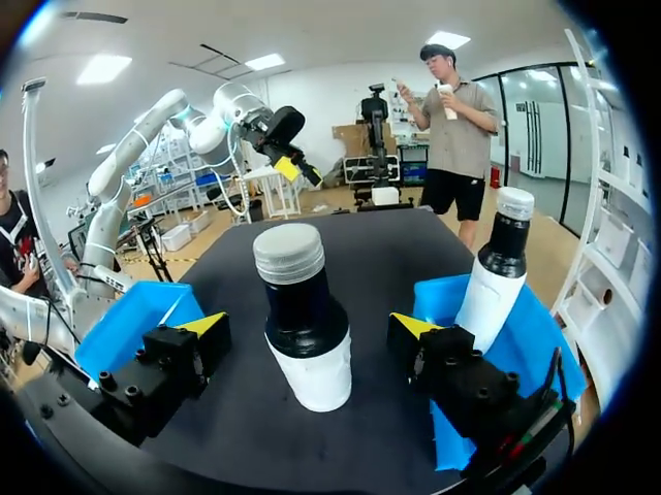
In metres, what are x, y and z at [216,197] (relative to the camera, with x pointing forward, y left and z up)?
(2.564, 1.308, 0.565)

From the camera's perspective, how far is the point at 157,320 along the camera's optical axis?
1.034 ft

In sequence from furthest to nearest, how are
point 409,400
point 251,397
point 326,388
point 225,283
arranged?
point 225,283 → point 251,397 → point 409,400 → point 326,388

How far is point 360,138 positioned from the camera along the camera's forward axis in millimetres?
3623

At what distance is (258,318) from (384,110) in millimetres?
2495

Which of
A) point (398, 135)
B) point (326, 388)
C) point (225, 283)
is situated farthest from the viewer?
point (398, 135)

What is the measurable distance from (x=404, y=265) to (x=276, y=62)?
3.950 meters

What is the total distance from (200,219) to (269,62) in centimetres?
283.8

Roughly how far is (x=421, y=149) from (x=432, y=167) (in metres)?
3.340

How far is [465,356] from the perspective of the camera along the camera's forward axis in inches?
2.24

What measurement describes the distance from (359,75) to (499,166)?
3.285 meters

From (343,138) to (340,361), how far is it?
409.1 cm

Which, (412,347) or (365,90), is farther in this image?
(365,90)

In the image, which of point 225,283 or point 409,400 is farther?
point 225,283

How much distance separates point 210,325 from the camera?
0.276 ft

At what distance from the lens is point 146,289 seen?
0.325 metres

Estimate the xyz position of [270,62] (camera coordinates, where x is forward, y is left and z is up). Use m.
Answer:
(2.660, 0.798, 2.984)

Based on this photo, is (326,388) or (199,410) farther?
(199,410)

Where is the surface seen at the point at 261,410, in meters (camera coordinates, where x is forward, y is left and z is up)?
(0.187, 0.064, -0.194)

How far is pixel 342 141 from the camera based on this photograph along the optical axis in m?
3.931

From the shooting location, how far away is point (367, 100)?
2054mm

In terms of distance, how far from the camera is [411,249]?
0.454m

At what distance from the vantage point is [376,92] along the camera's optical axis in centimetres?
202.8
